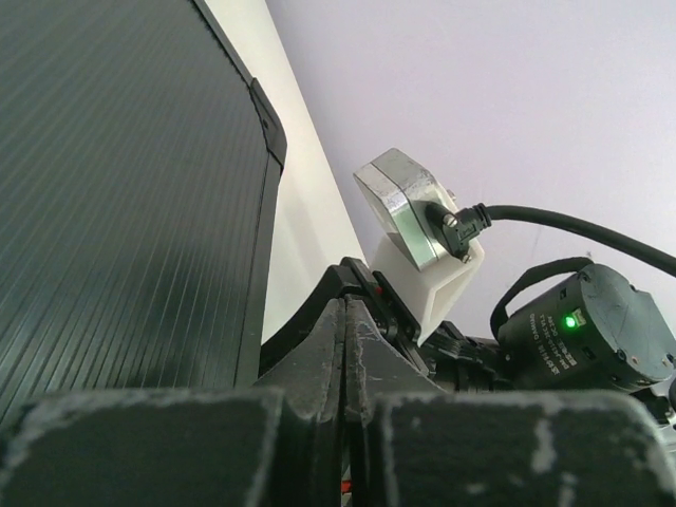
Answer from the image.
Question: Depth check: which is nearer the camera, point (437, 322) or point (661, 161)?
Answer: point (437, 322)

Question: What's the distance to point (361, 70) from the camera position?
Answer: 31.0 in

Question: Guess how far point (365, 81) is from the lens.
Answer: 31.0 in

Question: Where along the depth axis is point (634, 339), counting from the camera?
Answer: 7.3 in

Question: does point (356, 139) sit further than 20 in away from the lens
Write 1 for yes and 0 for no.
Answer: 1

